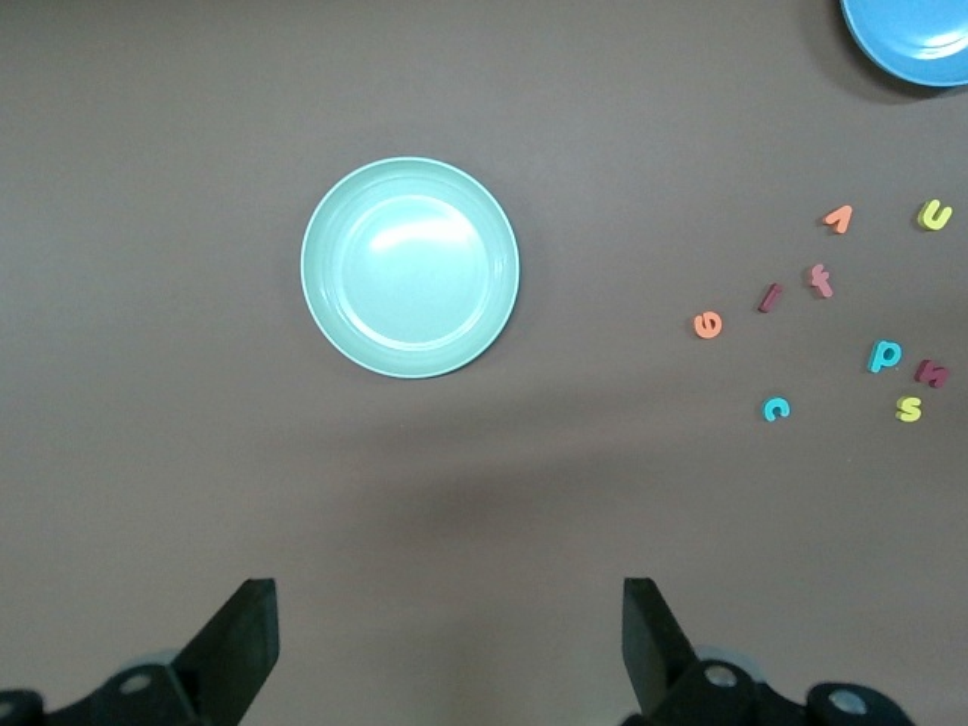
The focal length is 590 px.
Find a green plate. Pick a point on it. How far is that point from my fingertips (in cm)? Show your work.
Where the fingertips would meet: at (451, 591), depth ~ 16.4 cm
Green plate: at (410, 266), depth ~ 54.7 cm
Ahead = object depth - fingertip depth = 54.7 - 16.4 = 38.3 cm
Right of the fingertips ~ -6.2 cm
Down from the fingertips ~ -15.8 cm
Straight-line distance = sqrt(ahead**2 + right**2 + down**2) = sqrt(38.3**2 + (-6.2)**2 + (-15.8)**2) = 41.9 cm
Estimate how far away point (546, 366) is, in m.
0.57
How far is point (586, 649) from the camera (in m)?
0.61
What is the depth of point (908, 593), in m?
0.60
